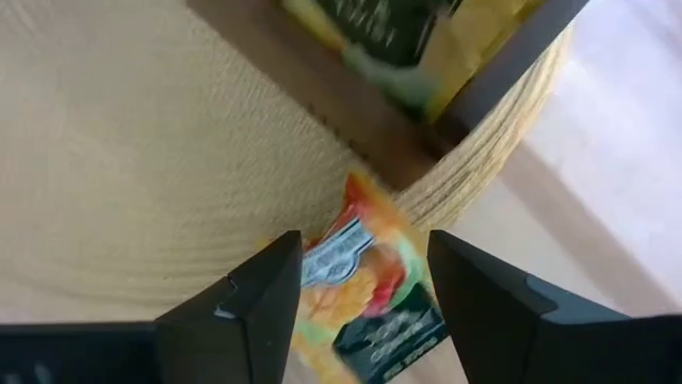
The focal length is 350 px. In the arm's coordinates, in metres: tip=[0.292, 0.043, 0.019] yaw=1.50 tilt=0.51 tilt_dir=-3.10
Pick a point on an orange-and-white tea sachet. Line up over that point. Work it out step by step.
Orange-and-white tea sachet: pixel (362, 280)
Spot straight below the gripper: (372, 249)
Gap right in the picture ~ -0.004 m
Gap up in the picture ~ -0.010 m
Picture right, in the arm's axes = (cos(yaw), sin(yaw)) = (cos(1.50), sin(1.50)) = (0.071, 0.997)
Picture up, in the arm's axes = (-sin(yaw), cos(yaw)) = (-0.997, 0.071)
Move = gap right * picture right + gap up * picture up = -0.004 * (0.071, 0.997) + (-0.010) * (-0.997, 0.071) = (0.010, -0.005) m
New position = tip + move = (0.292, 0.043) + (0.010, -0.005) = (0.302, 0.038) m
Distance to move = sqrt(0.010**2 + (-0.005)**2) = 0.011 m
Lined up already (within 0.02 m)? 0.011 < 0.02, so yes
